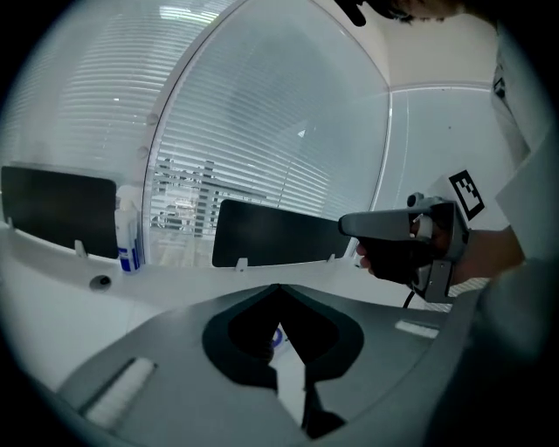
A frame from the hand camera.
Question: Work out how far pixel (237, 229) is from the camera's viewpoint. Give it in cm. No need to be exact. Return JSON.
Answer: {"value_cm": 40}

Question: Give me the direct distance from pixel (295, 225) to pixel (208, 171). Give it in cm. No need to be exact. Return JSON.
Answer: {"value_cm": 36}

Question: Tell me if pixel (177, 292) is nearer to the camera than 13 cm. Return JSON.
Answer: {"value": false}

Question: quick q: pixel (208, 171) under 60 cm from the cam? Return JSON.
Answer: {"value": true}

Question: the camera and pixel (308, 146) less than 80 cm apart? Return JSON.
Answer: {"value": true}

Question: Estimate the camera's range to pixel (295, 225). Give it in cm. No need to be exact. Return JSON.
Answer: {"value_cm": 51}

